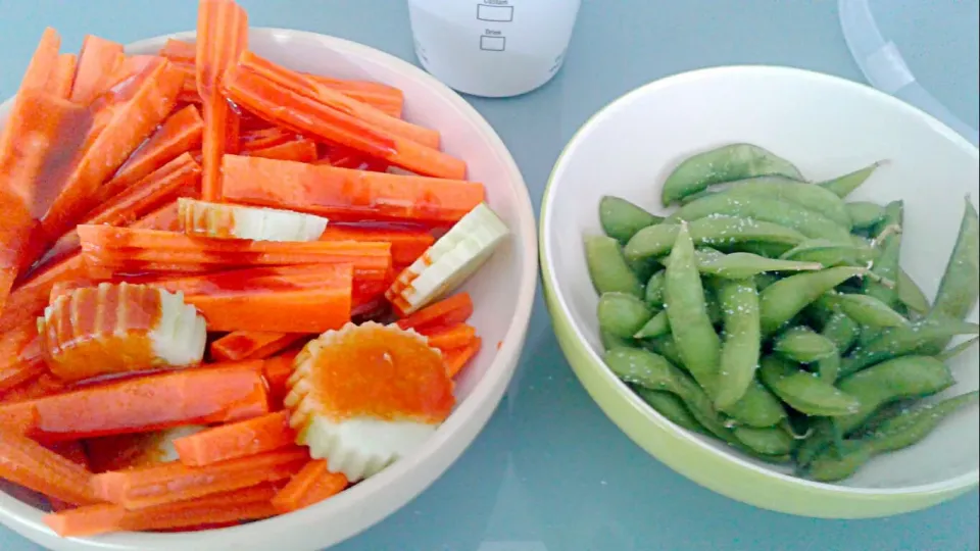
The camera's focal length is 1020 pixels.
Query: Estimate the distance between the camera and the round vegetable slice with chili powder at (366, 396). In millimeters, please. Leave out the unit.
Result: 308
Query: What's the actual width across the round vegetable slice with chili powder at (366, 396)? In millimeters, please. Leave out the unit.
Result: 49
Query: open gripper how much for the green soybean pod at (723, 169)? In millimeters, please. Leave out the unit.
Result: 12
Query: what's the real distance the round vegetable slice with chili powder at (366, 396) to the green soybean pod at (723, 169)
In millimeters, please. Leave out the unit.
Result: 146
